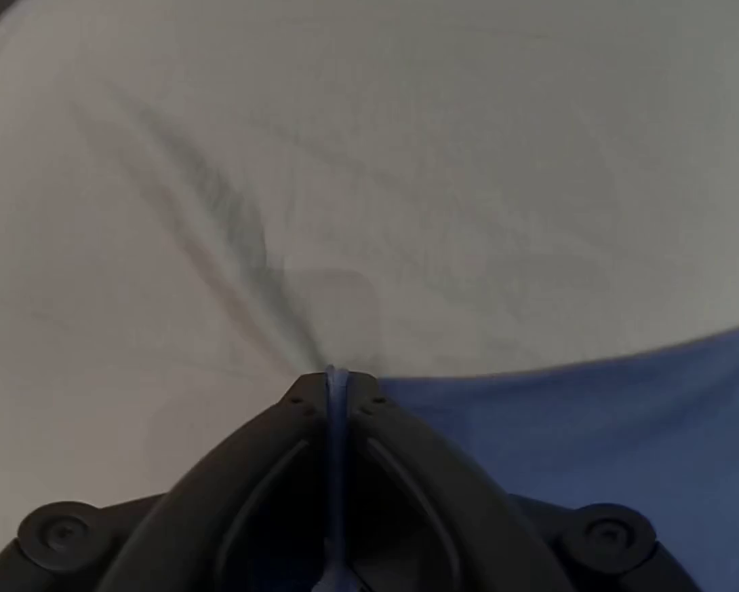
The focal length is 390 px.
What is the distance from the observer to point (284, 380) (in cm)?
13.1

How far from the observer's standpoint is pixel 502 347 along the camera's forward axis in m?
0.134

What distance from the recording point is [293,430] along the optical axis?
0.087 metres

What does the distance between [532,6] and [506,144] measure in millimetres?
180

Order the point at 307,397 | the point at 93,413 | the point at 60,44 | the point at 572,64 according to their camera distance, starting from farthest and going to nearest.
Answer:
the point at 60,44 → the point at 572,64 → the point at 93,413 → the point at 307,397

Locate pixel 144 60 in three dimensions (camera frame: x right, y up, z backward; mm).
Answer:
(-163, 164, -208)

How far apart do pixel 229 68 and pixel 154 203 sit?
106mm

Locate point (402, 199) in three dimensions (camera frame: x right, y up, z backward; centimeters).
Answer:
(1.4, 4.0, -15.8)

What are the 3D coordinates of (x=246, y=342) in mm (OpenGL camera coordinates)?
(-44, -18, -136)

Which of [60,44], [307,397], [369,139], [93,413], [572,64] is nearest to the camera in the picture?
[307,397]

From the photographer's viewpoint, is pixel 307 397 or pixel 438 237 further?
pixel 438 237

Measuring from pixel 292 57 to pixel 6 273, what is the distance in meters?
0.212

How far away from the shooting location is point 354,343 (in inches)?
5.34

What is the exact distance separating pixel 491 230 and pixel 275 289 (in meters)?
0.089

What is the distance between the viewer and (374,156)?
16.8 cm

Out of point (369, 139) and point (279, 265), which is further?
point (369, 139)

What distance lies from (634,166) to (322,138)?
6.51 inches

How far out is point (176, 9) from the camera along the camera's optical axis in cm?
24.0

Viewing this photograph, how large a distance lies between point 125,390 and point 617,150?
256 mm

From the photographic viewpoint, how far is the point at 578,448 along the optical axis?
121 mm

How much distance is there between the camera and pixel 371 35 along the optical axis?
0.210 m

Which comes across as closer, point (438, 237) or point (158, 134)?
point (438, 237)

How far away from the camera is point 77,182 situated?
0.542ft
